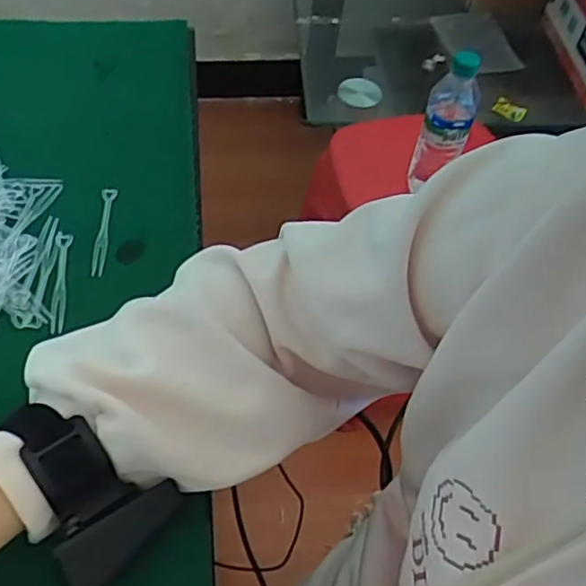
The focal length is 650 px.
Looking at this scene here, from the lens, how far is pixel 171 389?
0.353 m

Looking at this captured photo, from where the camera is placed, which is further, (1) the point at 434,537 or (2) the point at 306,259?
(2) the point at 306,259

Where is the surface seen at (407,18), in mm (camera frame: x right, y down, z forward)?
(240, -574, 1347)

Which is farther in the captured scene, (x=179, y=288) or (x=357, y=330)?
(x=179, y=288)

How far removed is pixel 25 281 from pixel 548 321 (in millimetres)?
344

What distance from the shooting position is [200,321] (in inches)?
15.03

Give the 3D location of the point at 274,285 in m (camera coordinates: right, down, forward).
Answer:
(-0.011, -0.004, 0.388)

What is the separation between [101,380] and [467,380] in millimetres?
188

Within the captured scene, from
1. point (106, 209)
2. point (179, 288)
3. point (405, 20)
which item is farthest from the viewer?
point (405, 20)

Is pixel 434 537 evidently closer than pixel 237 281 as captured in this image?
Yes

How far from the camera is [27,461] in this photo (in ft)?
1.050

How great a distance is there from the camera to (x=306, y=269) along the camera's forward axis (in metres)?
0.378

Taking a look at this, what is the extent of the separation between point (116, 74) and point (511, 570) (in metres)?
0.539

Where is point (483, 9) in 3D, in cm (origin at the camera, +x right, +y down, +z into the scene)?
(37.2, -55.4, 125.9)

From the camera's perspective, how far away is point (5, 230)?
1.581 ft

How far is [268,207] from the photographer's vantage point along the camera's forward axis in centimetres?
161.0

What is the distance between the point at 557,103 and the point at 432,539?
1088 mm

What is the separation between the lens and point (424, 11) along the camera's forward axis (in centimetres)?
136.5

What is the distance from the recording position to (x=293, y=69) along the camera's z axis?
1738 mm

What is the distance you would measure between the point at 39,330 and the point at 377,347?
0.778ft

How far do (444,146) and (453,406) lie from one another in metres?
0.601

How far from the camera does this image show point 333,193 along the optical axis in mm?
1094

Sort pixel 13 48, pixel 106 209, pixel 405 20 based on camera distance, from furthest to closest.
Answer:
pixel 405 20, pixel 13 48, pixel 106 209
